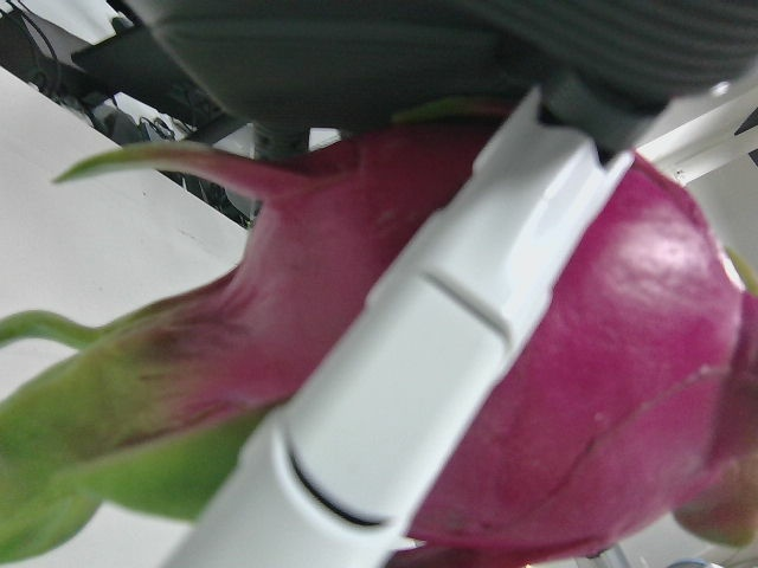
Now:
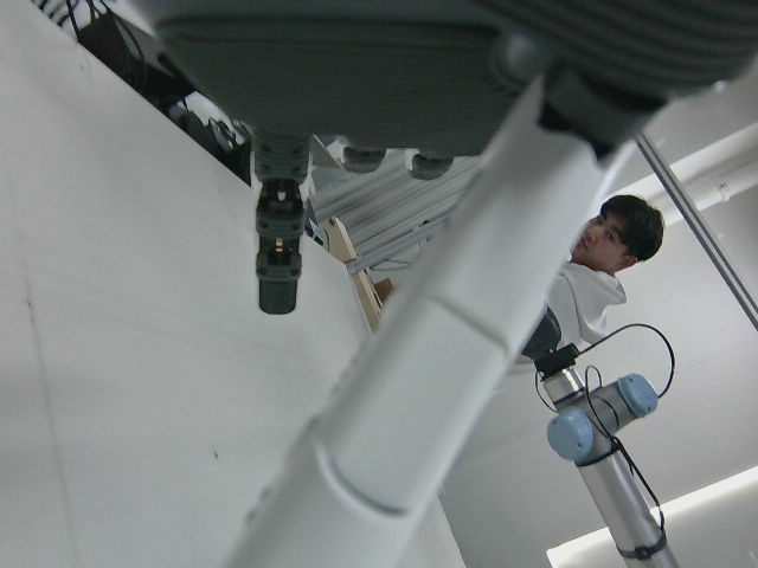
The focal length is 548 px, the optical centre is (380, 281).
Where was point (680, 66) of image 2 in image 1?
on the gripper
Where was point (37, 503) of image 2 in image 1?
out of view
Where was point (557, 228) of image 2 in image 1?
moved
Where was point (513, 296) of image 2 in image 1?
moved
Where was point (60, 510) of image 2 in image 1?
out of view
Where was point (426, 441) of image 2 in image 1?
moved
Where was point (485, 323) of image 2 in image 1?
moved
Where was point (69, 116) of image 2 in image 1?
out of view
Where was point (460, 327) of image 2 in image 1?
moved
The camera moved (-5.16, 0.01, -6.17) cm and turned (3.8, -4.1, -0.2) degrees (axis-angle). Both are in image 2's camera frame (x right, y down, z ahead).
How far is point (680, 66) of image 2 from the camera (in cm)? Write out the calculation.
Same point in image 1: it moves with the camera, so can't triangulate
Depth by eye ≈ 6.5 cm
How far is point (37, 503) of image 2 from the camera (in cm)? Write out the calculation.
Same point in image 1: out of view, so can't triangulate
Depth by eye ≈ 33.5 cm
